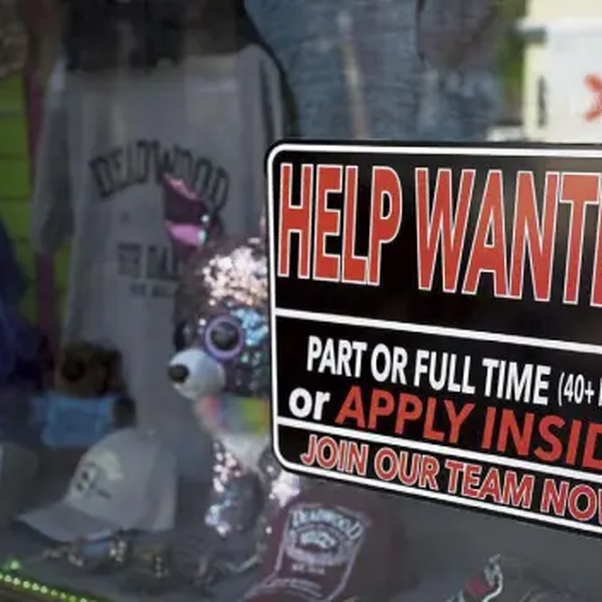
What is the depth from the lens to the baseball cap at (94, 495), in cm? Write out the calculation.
Edges: (18, 516), (176, 497)
Actual size across the view: about 16.5 cm
Size in pixels = sqrt((176 - 18)^2 + (516 - 497)^2) = 159 px
Focal length: about 1080 px
Depth = focal length * actual size / size in pixels = 1080 * 16.5 / 159 = 112.1 cm
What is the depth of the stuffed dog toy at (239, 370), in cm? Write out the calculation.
Edges: (205, 215), (248, 565)
Actual size across the view: about 33.5 cm
Size in pixels = sqrt((248 - 205)^2 + (565 - 215)^2) = 353 px
Depth = focal length * actual size / size in pixels = 1080 * 33.5 / 353 = 102.5 cm
